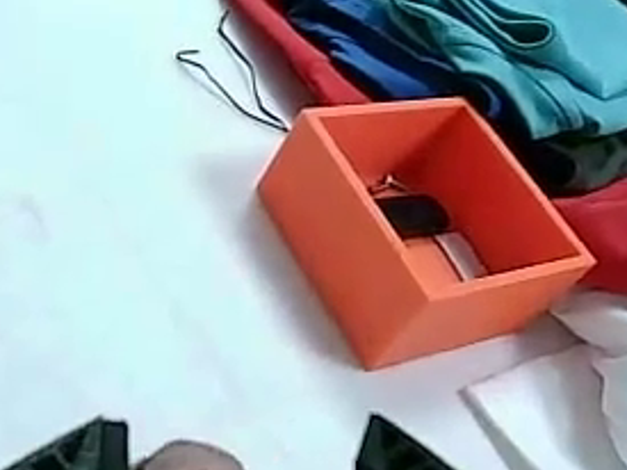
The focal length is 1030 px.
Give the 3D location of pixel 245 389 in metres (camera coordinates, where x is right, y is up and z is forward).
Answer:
(-0.026, -0.058, 0.386)

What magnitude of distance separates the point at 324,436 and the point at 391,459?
0.277 metres

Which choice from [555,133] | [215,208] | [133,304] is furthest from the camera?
[555,133]

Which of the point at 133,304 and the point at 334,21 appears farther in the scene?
the point at 334,21

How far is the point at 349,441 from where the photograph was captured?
1.287 ft

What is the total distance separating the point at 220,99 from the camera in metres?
0.493

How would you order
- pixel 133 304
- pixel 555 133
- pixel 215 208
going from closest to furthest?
pixel 133 304, pixel 215 208, pixel 555 133

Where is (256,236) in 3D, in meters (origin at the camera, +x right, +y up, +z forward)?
(-0.024, 0.000, 0.444)

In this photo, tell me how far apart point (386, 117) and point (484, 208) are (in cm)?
6.7

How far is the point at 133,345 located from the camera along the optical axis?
37.5 centimetres

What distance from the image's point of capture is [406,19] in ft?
1.681

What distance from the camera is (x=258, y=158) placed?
479 millimetres

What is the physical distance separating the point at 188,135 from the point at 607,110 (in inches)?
8.45

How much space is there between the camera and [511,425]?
1.423ft

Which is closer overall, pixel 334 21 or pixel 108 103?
pixel 108 103

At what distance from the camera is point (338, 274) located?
1.399ft

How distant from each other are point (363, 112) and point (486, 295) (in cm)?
9.5

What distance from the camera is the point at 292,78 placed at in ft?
1.731

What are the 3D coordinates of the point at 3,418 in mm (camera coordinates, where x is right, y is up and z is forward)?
(-103, -61, 331)

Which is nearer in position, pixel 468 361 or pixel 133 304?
pixel 133 304

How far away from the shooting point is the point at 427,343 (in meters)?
0.428

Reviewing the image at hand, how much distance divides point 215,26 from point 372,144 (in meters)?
0.118

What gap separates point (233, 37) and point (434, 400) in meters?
0.218
